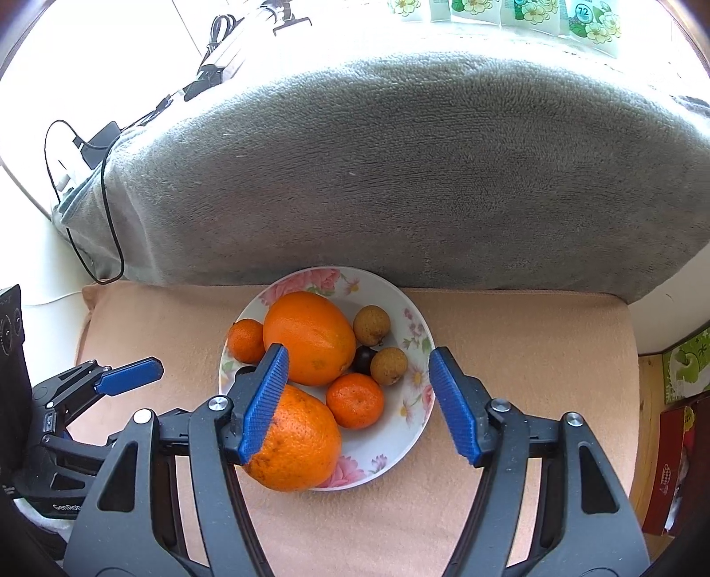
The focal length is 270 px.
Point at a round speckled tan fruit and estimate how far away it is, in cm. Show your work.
Pixel: (388, 367)
Opposite edges: (374, 379), (403, 351)
Apparent span = sqrt((403 - 374)^2 + (379 - 351)^2) = 40 px
Physical span: about 2.7 cm
Depth = focal length * physical span / apparent span = 270 * 2.7 / 40 = 18.2 cm
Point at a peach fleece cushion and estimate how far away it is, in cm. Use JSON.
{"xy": [555, 353], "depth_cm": 16.9}
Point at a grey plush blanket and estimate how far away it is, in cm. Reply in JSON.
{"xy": [452, 161], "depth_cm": 10.3}
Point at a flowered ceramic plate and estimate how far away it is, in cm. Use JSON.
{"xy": [373, 449], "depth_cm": 15.9}
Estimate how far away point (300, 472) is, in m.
0.123
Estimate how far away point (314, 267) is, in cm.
22.8
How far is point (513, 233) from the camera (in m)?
0.135
